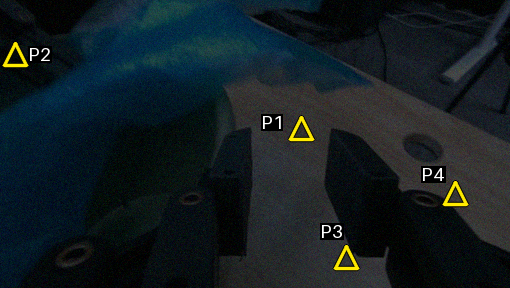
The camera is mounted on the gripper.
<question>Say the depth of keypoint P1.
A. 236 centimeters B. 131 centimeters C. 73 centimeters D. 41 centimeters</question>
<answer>D. 41 centimeters</answer>
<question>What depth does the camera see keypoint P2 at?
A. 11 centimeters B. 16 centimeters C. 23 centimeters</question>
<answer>B. 16 centimeters</answer>
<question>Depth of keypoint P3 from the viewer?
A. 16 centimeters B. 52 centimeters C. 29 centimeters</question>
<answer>C. 29 centimeters</answer>
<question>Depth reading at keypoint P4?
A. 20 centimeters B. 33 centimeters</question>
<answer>B. 33 centimeters</answer>
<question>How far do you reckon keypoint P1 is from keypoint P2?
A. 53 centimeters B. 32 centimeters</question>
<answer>B. 32 centimeters</answer>
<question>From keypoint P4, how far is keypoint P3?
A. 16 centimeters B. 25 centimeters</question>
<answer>A. 16 centimeters</answer>
